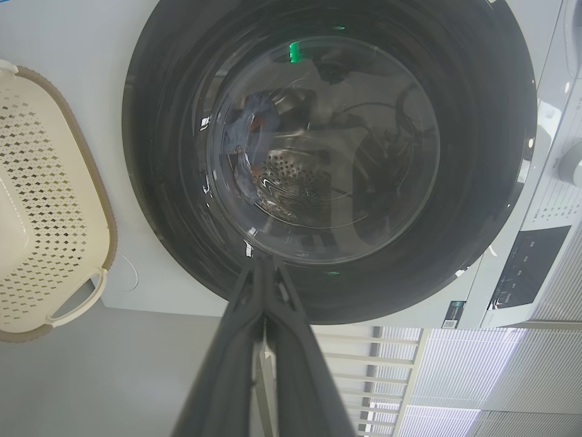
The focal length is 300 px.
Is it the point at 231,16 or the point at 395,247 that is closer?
the point at 231,16

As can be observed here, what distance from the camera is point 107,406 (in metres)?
0.61

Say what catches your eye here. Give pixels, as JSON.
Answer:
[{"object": "door", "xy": [333, 152]}]

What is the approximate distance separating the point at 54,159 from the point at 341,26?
42.8 cm

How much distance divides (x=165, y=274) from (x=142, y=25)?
37.9cm

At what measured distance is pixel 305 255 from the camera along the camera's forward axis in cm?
46.4

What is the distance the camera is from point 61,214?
0.45m

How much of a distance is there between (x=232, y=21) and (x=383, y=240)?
32.5cm

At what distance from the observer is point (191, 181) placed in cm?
39.0

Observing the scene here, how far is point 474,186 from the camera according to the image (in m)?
0.34

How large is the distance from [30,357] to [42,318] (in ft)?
0.58

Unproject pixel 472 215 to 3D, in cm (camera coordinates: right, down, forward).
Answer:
(21.1, -0.4, 35.6)

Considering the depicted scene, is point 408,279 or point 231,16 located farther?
point 408,279

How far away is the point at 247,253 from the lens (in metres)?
0.44

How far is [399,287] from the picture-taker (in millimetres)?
417

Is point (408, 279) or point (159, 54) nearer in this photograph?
point (159, 54)

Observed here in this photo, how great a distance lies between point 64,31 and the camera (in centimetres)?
33.8

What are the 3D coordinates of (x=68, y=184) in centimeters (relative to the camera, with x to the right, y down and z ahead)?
(-33.6, -5.1, 42.8)
